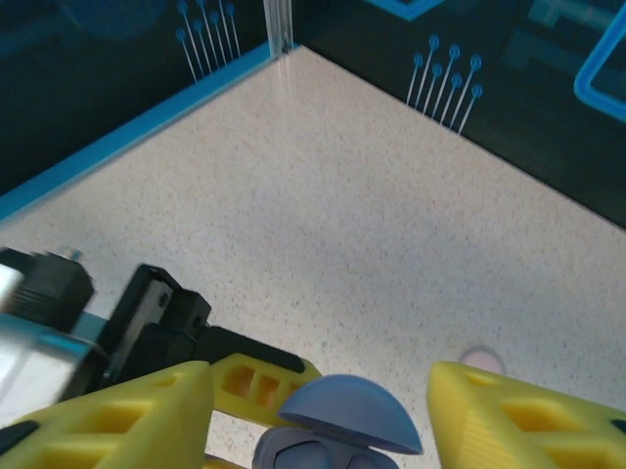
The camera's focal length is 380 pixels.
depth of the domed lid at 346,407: 11 centimeters
